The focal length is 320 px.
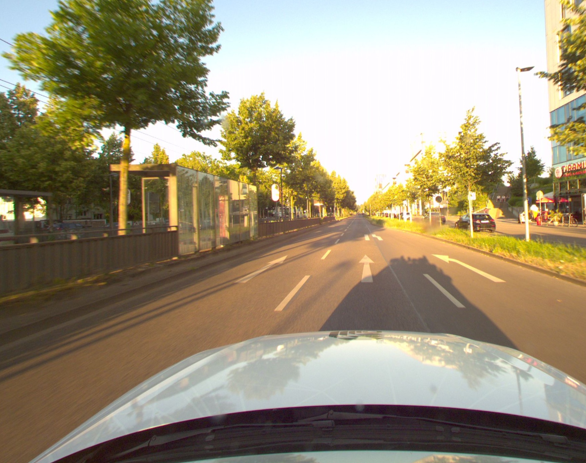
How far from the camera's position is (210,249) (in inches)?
505

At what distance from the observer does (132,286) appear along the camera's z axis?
7.22 m

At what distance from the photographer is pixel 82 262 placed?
6884 mm

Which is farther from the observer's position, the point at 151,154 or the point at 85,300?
the point at 151,154

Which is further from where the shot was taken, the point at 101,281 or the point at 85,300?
the point at 101,281

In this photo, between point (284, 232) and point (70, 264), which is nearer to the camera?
point (70, 264)

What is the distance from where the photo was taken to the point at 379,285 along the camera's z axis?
6.85m

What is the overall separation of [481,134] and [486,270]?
9.54 metres

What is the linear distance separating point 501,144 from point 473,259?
358 inches

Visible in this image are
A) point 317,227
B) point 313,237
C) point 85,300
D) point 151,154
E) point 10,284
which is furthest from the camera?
point 317,227

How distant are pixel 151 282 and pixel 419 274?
614cm

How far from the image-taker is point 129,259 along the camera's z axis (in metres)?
8.04

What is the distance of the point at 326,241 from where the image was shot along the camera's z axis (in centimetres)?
1869

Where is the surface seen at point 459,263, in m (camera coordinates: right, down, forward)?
(5.14, 1.00, 9.28)

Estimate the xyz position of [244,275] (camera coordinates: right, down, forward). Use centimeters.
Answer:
(-115, 108, 875)

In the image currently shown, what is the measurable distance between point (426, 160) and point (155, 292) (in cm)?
2426

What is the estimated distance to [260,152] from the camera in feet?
55.7

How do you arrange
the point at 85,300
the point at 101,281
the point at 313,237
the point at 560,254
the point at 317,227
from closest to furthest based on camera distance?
the point at 85,300 < the point at 101,281 < the point at 560,254 < the point at 313,237 < the point at 317,227

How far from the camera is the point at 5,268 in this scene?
18.3ft

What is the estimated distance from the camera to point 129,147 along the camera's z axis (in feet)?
29.0

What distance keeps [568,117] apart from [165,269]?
11656 mm

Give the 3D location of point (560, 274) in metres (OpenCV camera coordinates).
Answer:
(6.18, 1.01, 6.61)

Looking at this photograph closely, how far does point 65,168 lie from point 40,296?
16141mm
